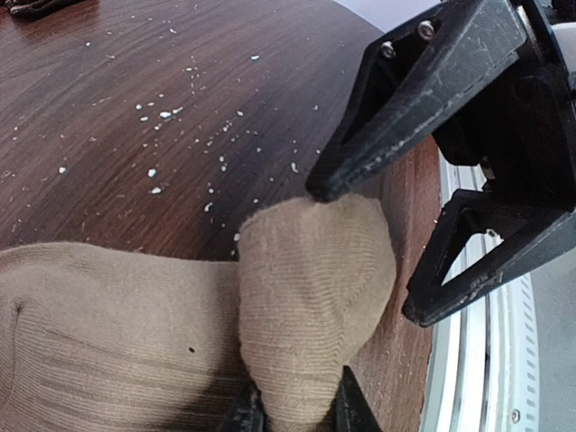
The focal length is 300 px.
The side offset from the fingertips to the ribbed light-tan fabric sock at (119, 341) works out to 6 cm left.
Right now, the tan-brown sock at (319, 267) is 5 cm from the gripper tips.
